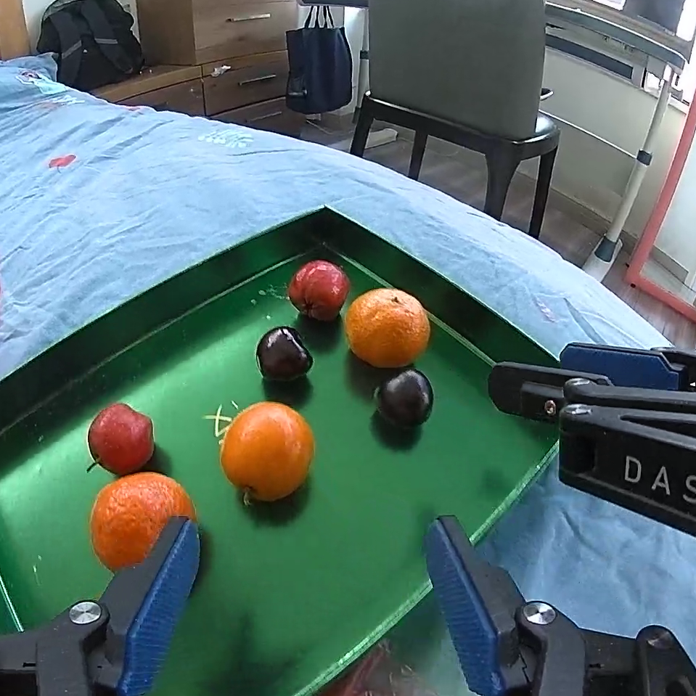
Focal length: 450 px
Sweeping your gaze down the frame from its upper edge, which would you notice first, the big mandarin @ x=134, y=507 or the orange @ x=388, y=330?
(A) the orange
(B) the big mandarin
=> A
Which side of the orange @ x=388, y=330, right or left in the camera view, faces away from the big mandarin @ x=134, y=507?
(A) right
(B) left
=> A
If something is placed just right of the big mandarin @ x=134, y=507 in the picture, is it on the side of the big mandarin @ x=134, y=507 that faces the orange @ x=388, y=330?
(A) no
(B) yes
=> B
